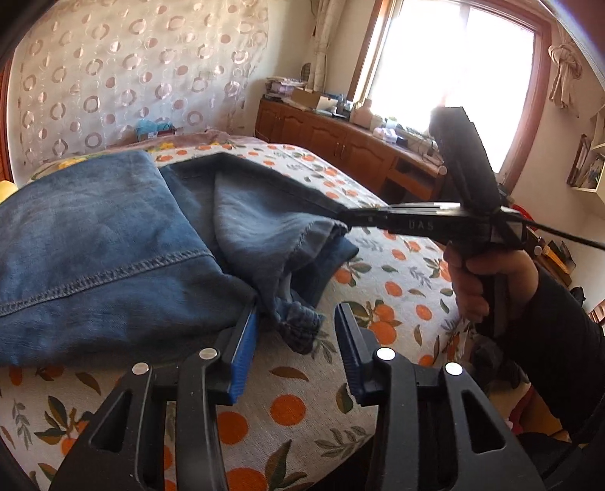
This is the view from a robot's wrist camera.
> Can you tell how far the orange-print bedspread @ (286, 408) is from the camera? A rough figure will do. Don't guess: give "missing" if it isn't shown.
About 115 millimetres
